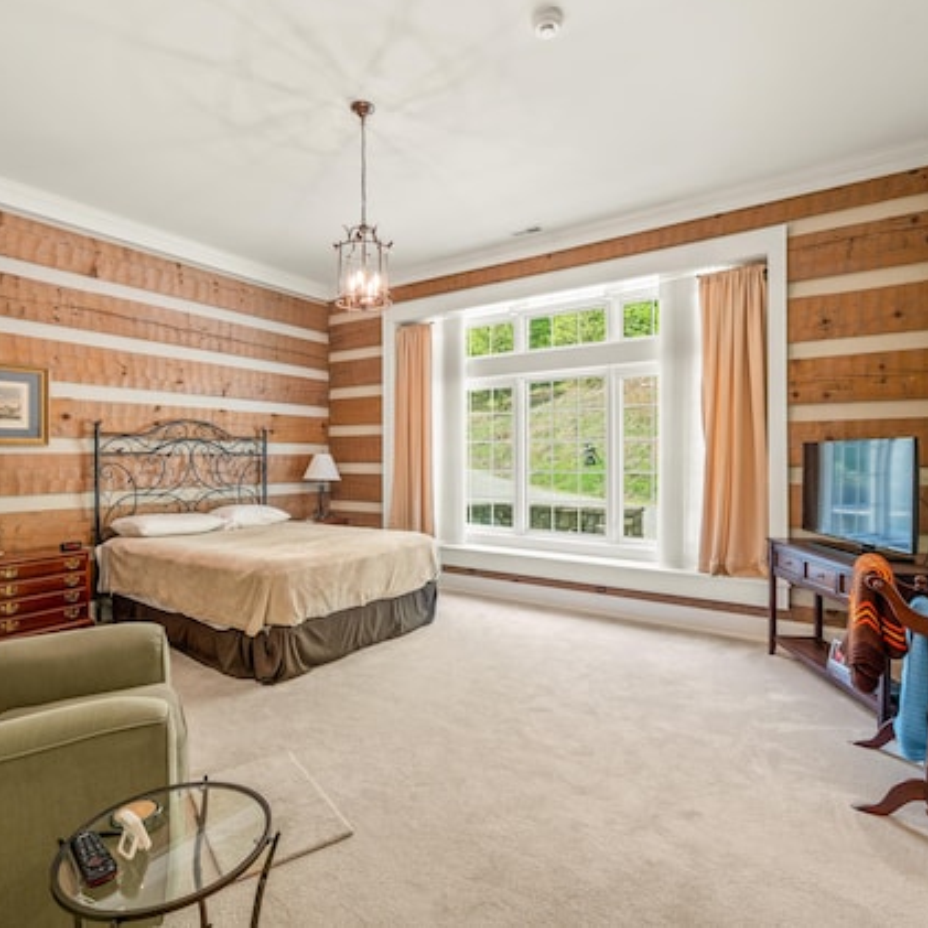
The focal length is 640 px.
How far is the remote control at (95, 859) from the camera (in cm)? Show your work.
Opposite edges: (80, 830), (105, 885)
Real span parallel to the image plane ≈ 13.2 cm
Span in pixels = √((105 − 80)² + (885 − 830)²) = 60 px
Depth = focal length × real span / span in pixels = 640 × 13.2 / 60 = 140.8 cm
